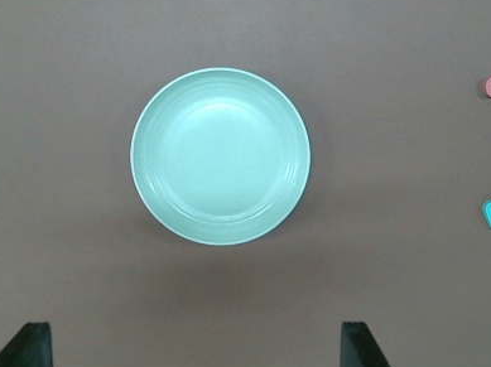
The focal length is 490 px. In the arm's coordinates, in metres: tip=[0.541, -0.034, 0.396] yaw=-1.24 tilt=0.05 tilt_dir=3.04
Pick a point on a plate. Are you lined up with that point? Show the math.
Plate: pixel (220, 158)
Going straight down, the gripper lands at: (227, 156)
Error right in the picture ≈ -0.008 m
Error up in the picture ≈ -0.002 m
Picture right, in the arm's axes = (cos(yaw), sin(yaw)) = (cos(-1.24), sin(-1.24)) = (0.325, -0.946)
Picture up, in the arm's axes = (-sin(yaw), cos(yaw)) = (0.946, 0.325)
Move = error right × picture right + error up × picture up = -0.008 × (0.325, -0.946) + (-0.002) × (0.946, 0.325) = (-0.004, 0.007) m
New position = tip + move = (0.541, -0.034) + (-0.004, 0.007) = (0.537, -0.027) m
Distance to move = √((-0.004)² + 0.007²) = 0.008 m
Lined up (within 0.02 m)? 0.008 < 0.02, so yes
